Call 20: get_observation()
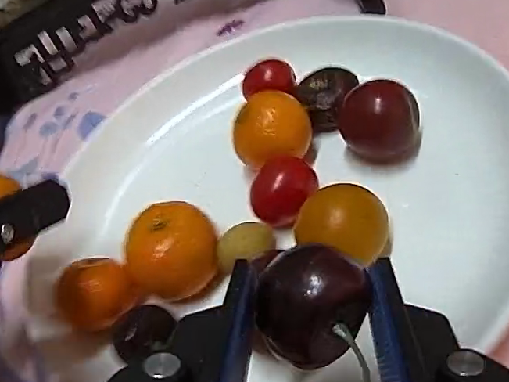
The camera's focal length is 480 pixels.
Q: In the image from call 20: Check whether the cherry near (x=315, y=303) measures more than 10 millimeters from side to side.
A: yes
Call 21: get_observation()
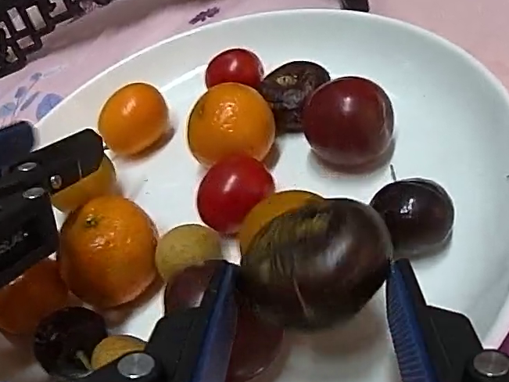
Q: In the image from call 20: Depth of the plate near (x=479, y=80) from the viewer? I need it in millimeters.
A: 226 millimeters
